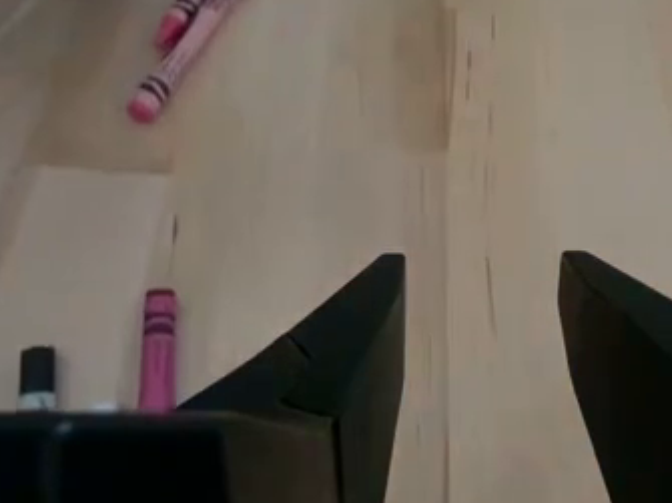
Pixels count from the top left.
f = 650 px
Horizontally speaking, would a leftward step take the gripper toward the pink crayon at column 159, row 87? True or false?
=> True.
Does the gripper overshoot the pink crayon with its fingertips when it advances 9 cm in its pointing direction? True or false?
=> False.
